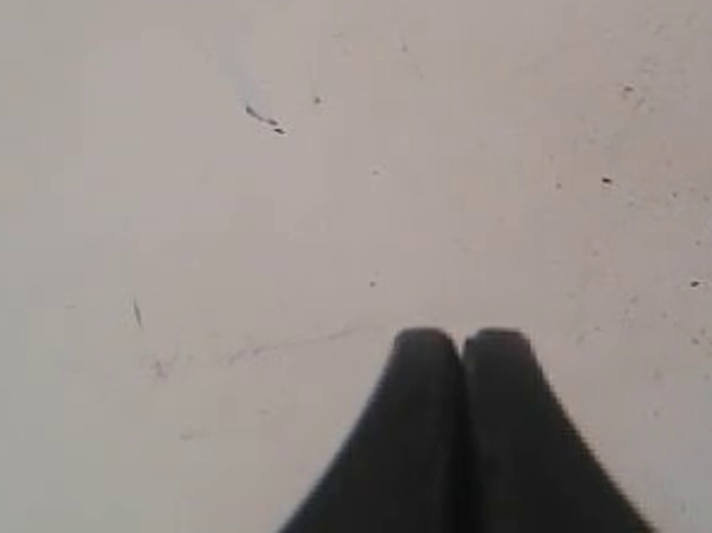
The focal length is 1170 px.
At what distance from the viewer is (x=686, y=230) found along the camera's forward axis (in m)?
0.280

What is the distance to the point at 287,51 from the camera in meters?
0.310

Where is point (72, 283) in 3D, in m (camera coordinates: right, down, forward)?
(-0.059, 0.003, 0.256)

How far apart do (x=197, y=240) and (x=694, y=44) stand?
15.6cm

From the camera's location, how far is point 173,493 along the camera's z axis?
0.227 metres

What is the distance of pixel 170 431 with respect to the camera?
0.773 feet

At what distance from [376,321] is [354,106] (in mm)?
68

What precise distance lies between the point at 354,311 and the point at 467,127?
66 mm

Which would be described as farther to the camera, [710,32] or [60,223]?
[710,32]

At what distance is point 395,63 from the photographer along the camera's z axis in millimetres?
311

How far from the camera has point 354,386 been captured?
9.62 inches

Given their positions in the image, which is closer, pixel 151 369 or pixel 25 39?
pixel 151 369

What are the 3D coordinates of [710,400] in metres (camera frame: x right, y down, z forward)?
(0.075, 0.028, 0.250)

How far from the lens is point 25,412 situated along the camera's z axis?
0.775 feet

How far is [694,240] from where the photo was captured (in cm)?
27.8

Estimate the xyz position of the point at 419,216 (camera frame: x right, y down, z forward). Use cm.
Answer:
(1.5, -1.2, 27.5)

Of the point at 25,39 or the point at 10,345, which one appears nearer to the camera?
the point at 10,345

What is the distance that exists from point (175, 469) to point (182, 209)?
6.5 cm

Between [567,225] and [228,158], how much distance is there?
0.082 meters

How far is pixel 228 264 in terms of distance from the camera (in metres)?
0.262
